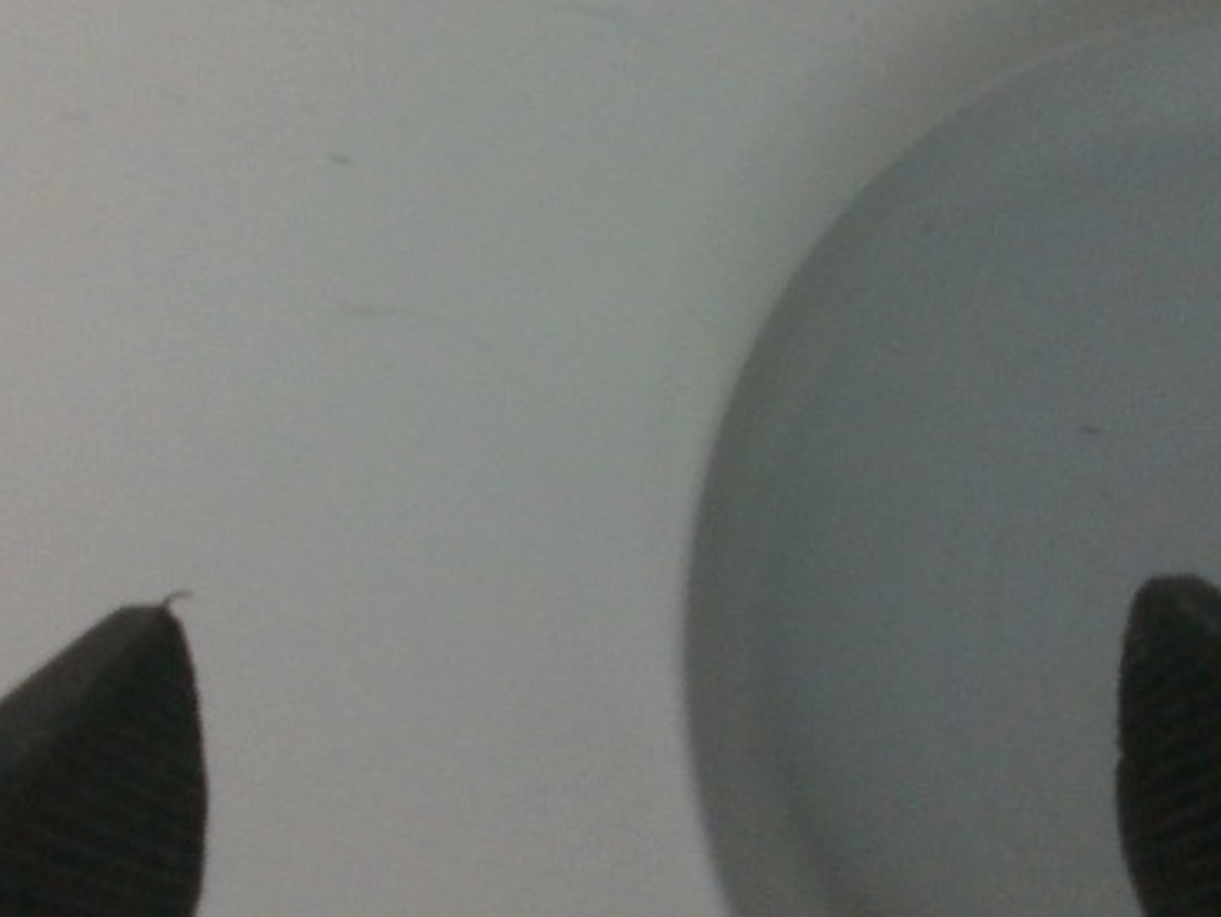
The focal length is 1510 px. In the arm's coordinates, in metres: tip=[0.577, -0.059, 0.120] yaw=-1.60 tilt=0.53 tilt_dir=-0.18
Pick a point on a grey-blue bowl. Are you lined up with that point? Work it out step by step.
Grey-blue bowl: pixel (1212, 388)
Where the gripper would land: (595, 615)
Error right in the image: about 0.097 m
Error up in the image: about 0.030 m
Image right, in the arm's axes = (cos(yaw), sin(yaw)) = (cos(-1.60), sin(-1.60)) = (-0.029, -1.000)
Image up, in the arm's axes = (-sin(yaw), cos(yaw)) = (1.000, -0.029)
Move = error right * image right + error up * image up = 0.097 * (-0.029, -1.000) + 0.030 * (1.000, -0.029) = (0.027, -0.098) m
Goal = tip + move = (0.577, -0.059) + (0.027, -0.098) = (0.604, -0.157) m
Length of the move = sqrt(0.027^2 + (-0.098)^2) = 0.102 m
Lined up (within 0.02 m)? 0.102 >= 0.02, so no
